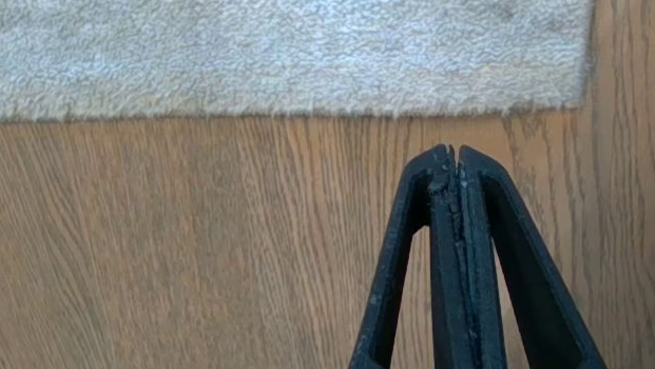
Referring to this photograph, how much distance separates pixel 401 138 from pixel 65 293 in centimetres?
29.5

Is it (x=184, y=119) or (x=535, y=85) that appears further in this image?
(x=184, y=119)

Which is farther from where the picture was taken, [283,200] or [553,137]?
[283,200]

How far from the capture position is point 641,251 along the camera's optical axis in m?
0.471

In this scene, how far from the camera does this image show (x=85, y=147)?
502 mm

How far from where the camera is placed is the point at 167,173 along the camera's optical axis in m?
0.501

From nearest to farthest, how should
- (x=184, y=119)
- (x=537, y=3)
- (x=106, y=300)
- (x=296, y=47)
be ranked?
(x=537, y=3)
(x=296, y=47)
(x=184, y=119)
(x=106, y=300)

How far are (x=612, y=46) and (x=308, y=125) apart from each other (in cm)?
20.6

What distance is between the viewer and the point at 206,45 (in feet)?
1.476

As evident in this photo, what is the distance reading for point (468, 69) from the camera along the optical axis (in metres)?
0.420

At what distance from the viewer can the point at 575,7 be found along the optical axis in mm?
404

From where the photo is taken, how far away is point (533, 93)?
0.422 metres

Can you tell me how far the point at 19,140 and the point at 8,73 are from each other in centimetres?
5.2

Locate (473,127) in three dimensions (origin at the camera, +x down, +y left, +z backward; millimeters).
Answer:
(-38, -99, -457)

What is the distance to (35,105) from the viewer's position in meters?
0.487

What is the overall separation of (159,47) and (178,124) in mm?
55

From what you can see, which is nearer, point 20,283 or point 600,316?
point 600,316

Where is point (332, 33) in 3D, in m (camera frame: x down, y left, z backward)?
(-0.094, -0.005, -0.431)

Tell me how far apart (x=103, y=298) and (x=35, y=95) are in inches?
6.57

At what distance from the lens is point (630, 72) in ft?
1.402

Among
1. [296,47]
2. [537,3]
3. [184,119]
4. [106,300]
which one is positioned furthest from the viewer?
[106,300]

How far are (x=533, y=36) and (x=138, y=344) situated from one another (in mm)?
386

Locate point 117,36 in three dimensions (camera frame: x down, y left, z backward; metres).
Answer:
(-0.095, 0.133, -0.457)
